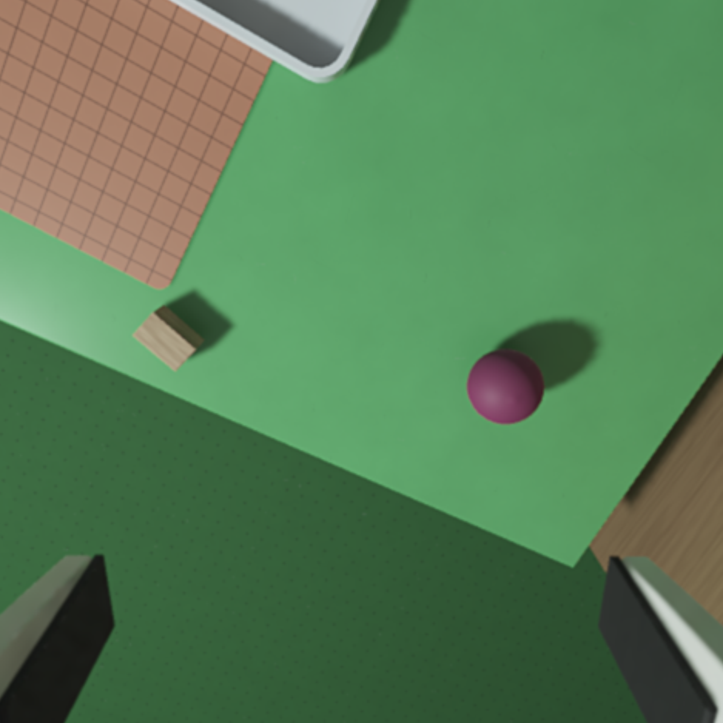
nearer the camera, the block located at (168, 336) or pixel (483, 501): block located at (168, 336)
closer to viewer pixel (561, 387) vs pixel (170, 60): pixel (170, 60)
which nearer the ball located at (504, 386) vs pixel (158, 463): ball located at (504, 386)
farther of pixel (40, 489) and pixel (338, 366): pixel (40, 489)
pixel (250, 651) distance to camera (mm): 1691
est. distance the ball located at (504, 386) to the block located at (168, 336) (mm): 243
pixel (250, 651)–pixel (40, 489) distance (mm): 730
